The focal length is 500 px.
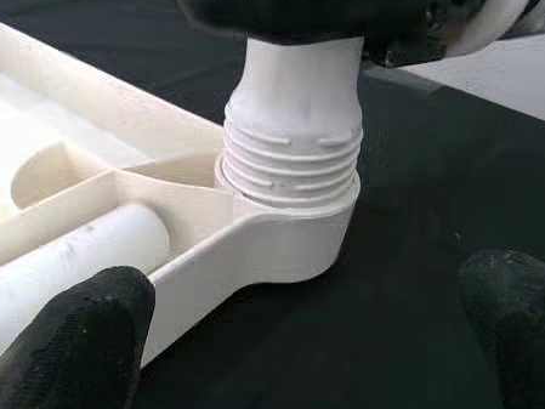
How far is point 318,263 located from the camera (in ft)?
0.680

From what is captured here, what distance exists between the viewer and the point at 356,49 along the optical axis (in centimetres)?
16.1

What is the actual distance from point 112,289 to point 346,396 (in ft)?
0.378

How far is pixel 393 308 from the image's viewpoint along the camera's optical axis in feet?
0.677

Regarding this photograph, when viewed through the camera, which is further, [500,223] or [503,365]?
[500,223]

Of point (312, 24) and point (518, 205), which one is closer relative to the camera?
point (312, 24)

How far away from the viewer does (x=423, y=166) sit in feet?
1.002

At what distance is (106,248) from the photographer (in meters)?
0.173

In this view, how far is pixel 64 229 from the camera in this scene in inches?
7.16

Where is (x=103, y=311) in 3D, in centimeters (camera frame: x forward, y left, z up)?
(7.9, 2.7, -1.7)

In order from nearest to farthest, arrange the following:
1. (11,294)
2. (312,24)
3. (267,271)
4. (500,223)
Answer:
(312,24) < (11,294) < (267,271) < (500,223)

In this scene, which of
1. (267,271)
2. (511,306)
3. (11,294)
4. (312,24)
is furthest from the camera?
(267,271)

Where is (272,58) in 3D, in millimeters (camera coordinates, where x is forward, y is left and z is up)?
(161, 0, 47)

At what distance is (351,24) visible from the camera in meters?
0.122

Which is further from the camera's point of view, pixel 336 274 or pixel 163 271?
pixel 336 274

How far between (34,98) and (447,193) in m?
0.261

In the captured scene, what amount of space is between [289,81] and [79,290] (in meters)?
0.104

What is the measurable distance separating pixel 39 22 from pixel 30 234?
33.7 cm

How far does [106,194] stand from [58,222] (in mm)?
22

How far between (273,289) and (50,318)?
0.143 meters

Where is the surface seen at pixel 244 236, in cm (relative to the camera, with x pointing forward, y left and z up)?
(17.9, 1.0, -1.2)

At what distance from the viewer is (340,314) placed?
7.93 inches

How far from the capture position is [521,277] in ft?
0.272
